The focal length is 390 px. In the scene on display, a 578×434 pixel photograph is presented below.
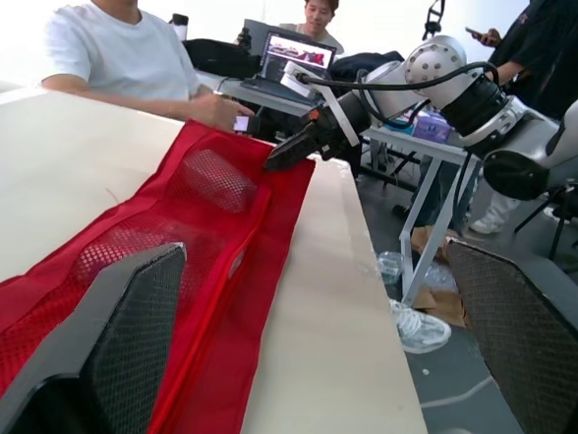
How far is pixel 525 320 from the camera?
72mm

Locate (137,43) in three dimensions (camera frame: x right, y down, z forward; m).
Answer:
(-0.412, -0.469, 1.028)

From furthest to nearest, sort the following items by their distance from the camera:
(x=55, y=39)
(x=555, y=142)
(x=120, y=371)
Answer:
(x=55, y=39)
(x=555, y=142)
(x=120, y=371)

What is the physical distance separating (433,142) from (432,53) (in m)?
0.977

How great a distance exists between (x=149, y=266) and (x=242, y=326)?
0.210m

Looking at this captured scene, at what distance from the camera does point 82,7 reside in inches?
36.02

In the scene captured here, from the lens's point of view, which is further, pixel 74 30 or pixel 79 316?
pixel 74 30

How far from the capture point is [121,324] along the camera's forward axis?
6.4 cm

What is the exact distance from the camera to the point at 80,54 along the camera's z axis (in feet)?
2.844

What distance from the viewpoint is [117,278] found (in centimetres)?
7.4

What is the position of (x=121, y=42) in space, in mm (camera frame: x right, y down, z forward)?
(-437, -454, 987)

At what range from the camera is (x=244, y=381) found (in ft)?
0.776

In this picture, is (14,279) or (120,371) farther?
(14,279)

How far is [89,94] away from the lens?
0.834 metres

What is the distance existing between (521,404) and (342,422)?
194 millimetres

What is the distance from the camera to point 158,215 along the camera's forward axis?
359 mm

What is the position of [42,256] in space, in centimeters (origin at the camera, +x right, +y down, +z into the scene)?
(-20.0, 3.2, 30.6)

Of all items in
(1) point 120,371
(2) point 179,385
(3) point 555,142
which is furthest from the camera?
(3) point 555,142

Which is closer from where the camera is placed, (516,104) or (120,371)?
(120,371)

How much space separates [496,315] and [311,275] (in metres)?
0.297

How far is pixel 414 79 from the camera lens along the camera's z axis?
1.295 feet

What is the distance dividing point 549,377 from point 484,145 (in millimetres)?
393

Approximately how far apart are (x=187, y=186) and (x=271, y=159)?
0.335 ft
